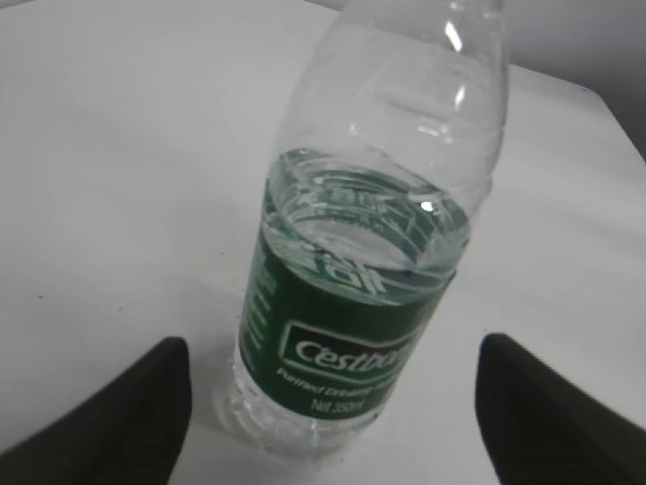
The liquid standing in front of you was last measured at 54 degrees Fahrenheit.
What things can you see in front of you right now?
I can see a clear plastic bottle with a green label on a white surface, and two dark gripper fingertips.

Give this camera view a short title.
Partly Filled Water Bottle on White Surface

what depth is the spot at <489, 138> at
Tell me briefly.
17.4 inches or so.

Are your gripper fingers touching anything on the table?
No, the gripper fingers aren't touching anything on the table.

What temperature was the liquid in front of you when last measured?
It was 54 degrees Fahrenheit.

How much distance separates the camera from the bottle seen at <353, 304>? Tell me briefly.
Somewhere near 5.2 inches.

